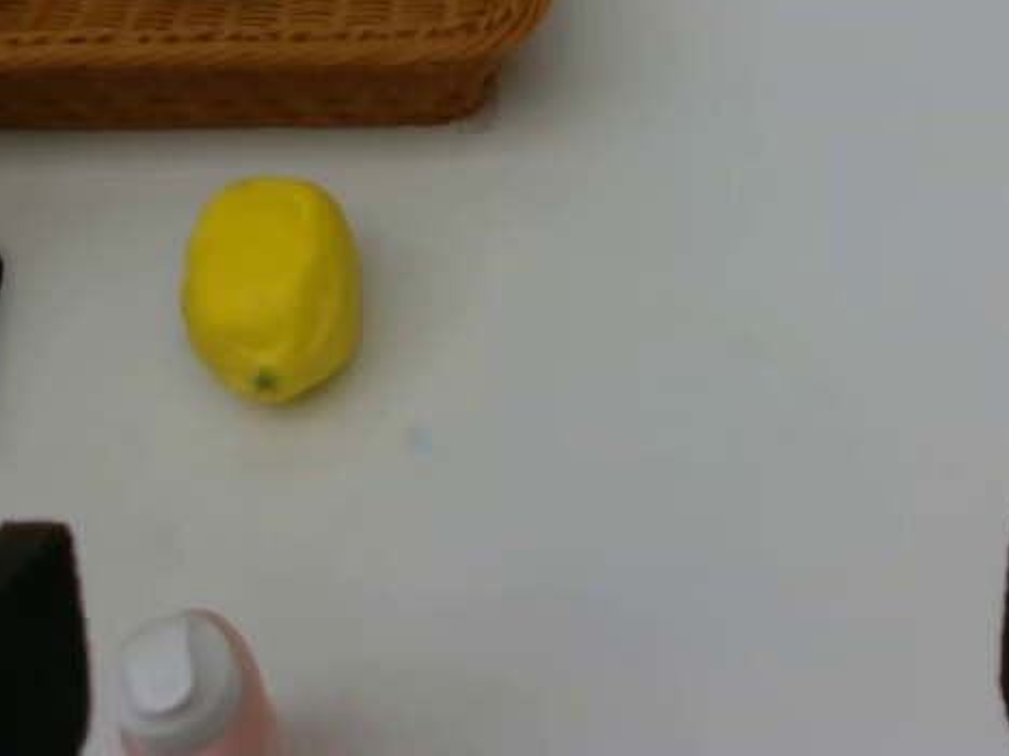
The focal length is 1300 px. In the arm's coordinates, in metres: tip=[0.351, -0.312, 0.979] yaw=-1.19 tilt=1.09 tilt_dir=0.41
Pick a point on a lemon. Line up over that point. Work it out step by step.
Lemon: pixel (275, 288)
Going straight down, the gripper lands: below the picture
Error right in the picture ≈ -0.089 m
Error up in the picture ≈ 0.207 m
Picture right, in the arm's axes = (cos(yaw), sin(yaw)) = (cos(-1.19), sin(-1.19)) = (0.372, -0.928)
Picture up, in the arm's axes = (-sin(yaw), cos(yaw)) = (0.928, 0.372)
Move = error right × picture right + error up × picture up = -0.089 × (0.372, -0.928) + 0.207 × (0.928, 0.372) = (0.159, 0.160) m
Goal = tip + move = (0.351, -0.312) + (0.159, 0.160) = (0.510, -0.152) m
Distance to move = √(0.159² + 0.160²) = 0.226 m
Lined up before moving (within 0.02 m)? 0.226 ≥ 0.02, so no
